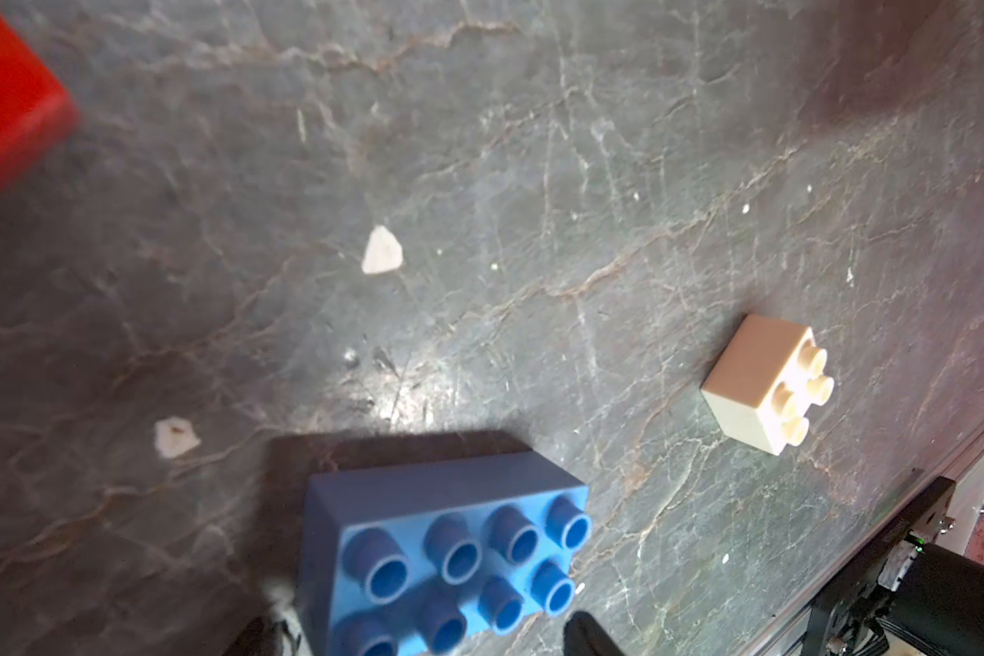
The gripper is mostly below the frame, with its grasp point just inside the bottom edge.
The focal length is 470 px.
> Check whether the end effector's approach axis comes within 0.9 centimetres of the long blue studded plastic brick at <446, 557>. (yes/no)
no
